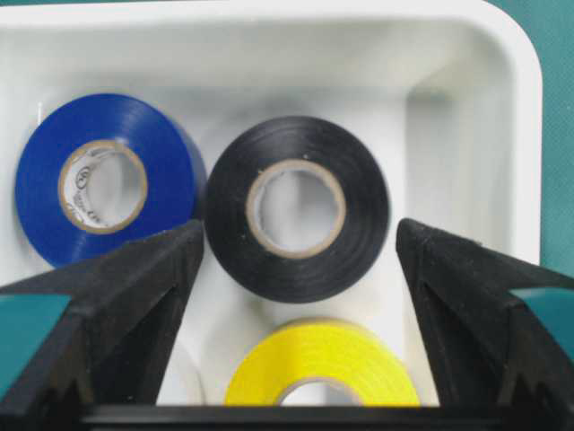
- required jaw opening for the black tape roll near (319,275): 0.07m
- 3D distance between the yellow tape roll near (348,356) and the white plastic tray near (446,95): 0.11m
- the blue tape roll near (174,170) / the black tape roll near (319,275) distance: 0.07m
